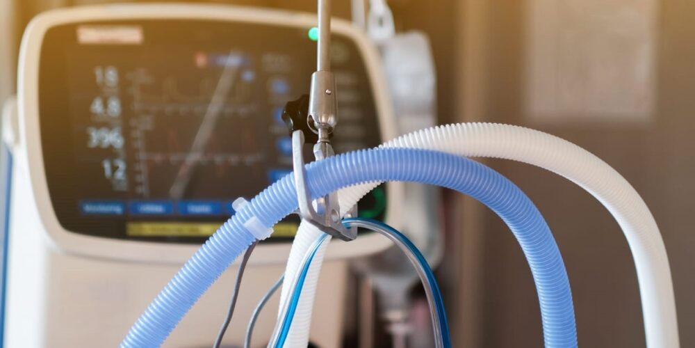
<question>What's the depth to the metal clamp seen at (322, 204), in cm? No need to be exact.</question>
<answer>The camera is 55 cm from the metal clamp seen at (322, 204).</answer>
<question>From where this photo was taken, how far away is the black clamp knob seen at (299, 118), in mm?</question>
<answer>Approximately 589 mm.</answer>
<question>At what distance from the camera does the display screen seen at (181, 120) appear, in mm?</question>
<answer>769 mm.</answer>
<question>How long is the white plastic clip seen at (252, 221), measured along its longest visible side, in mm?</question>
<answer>close to 35 mm</answer>
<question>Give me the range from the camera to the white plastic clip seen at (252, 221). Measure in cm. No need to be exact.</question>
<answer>Approximately 54 cm.</answer>
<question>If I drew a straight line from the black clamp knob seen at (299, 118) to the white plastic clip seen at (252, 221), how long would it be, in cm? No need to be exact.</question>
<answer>My estimate is 9 cm.</answer>
